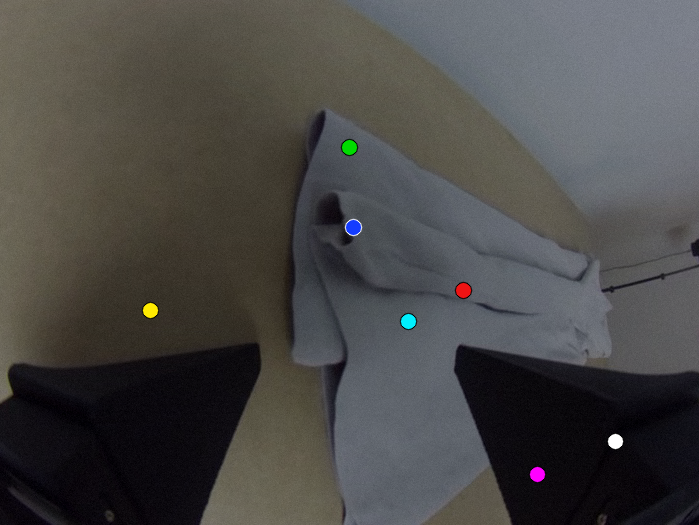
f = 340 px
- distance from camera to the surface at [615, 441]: 0.036 m.
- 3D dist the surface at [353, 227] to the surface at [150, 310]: 0.086 m.
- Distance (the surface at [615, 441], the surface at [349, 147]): 0.154 m.
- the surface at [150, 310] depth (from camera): 0.095 m.
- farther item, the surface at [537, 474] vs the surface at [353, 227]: The surface at [353, 227].
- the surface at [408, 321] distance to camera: 0.154 m.
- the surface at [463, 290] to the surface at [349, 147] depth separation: 0.027 m.
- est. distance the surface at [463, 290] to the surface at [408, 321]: 0.049 m.
